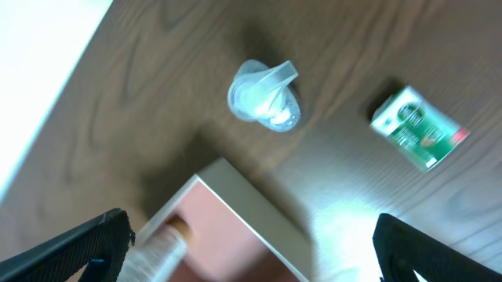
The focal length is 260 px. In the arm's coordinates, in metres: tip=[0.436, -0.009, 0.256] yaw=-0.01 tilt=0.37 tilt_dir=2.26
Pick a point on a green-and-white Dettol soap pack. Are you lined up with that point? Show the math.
Green-and-white Dettol soap pack: at (416, 126)
Going straight down, the gripper lands at: (296, 136)
Offset right in the image ~ 0.137 m
Offset up in the image ~ 0.020 m
Image right, in the arm's axes = (cos(yaw), sin(yaw)) = (cos(-0.01), sin(-0.01)) = (1.000, -0.010)
Image up, in the arm's axes = (-sin(yaw), cos(yaw)) = (0.010, 1.000)
Move = offset right * image right + offset up * image up = 0.137 * (1.000, -0.010) + 0.020 * (0.010, 1.000) = (0.137, 0.019) m
Goal = tip + move = (0.436, -0.009) + (0.137, 0.019) = (0.573, 0.010) m
Distance to move = sqrt(0.137**2 + 0.019**2) = 0.138 m
Lined up (within 0.02 m)? 0.138 >= 0.02, so no
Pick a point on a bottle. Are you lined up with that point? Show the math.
Bottle: at (262, 100)
Going straight down, the gripper lands at: (296, 136)
Offset right in the image ~ -0.015 m
Offset up in the image ~ 0.049 m
Image right, in the arm's axes = (cos(yaw), sin(yaw)) = (cos(-0.01), sin(-0.01)) = (1.000, -0.010)
Image up, in the arm's axes = (-sin(yaw), cos(yaw)) = (0.010, 1.000)
Move = offset right * image right + offset up * image up = -0.015 * (1.000, -0.010) + 0.049 * (0.010, 1.000) = (-0.015, 0.049) m
Goal = tip + move = (0.436, -0.009) + (-0.015, 0.049) = (0.421, 0.040) m
Distance to move = sqrt((-0.015)**2 + 0.049**2) = 0.051 m
Lined up (within 0.02 m)? 0.051 >= 0.02, so no
